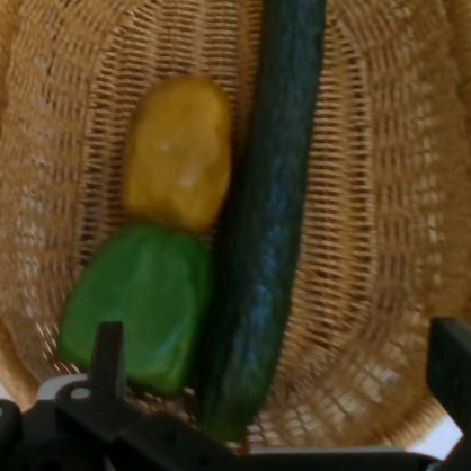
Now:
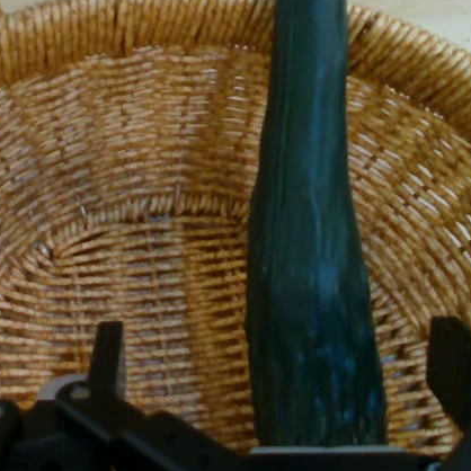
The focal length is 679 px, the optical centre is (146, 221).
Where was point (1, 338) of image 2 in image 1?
[134, 27]
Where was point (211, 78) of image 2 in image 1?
out of view
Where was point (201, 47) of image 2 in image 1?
out of view
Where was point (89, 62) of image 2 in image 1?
out of view
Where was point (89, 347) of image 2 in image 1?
[179, 38]
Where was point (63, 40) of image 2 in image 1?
out of view
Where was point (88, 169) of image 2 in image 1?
out of view
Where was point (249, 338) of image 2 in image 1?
[263, 5]
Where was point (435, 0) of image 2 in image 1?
out of view
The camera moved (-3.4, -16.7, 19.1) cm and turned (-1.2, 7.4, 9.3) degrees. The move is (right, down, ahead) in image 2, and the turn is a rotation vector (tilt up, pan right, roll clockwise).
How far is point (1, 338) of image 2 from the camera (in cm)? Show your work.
Match in image 1: (134, 27)
Lens distortion: small
Without the rotation = (134, 27) rotated by (1.2, -7.4, -9.3) degrees = (12, 21)
Shift in y = 21 - 338 = -317 px
Pixels from centre = 21 - 221 = -200 px
Depth = (focal length · move down - pixels from centre · move ahead) / shift = (679 · (-16.7) - (-200) · 19.1) / (-317) = (-11339.3 - (-3820)) / (-317) = -7519.3 / (-317) = 23.7 cm
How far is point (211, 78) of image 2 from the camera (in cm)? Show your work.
Match in image 1: out of view, so can't triangulate
Depth ≈ 22.7 cm
